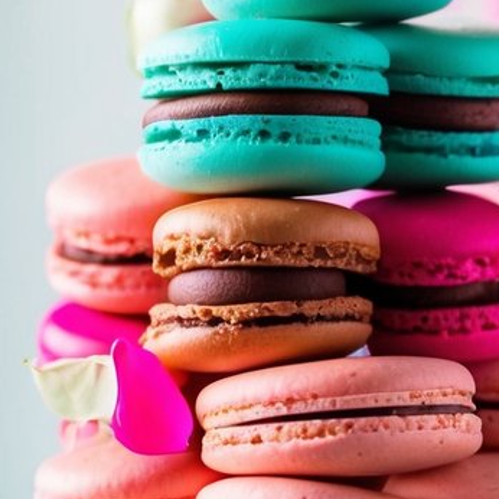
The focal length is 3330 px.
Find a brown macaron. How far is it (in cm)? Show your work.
Position in the image: (260, 283)
Endpoints: (155, 306), (375, 263)
Apparent size = sqrt((375 - 155)^2 + (306 - 263)^2) = 224 px
Actual size ≈ 4.0 cm
Depth = focal length * actual size / apparent size = 3330 * 4.0 / 224 = 59.5 cm
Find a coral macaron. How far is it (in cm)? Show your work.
Position in the image: (342, 418)
Endpoints: (202, 426), (472, 411)
Apparent size = sqrt((472 - 202)^2 + (426 - 411)^2) = 270 px
Actual size ≈ 4.7 cm
Depth = focal length * actual size / apparent size = 3330 * 4.7 / 270 = 58.0 cm
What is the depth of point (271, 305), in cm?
58.6
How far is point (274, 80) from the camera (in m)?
0.58
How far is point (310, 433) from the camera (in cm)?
57.9
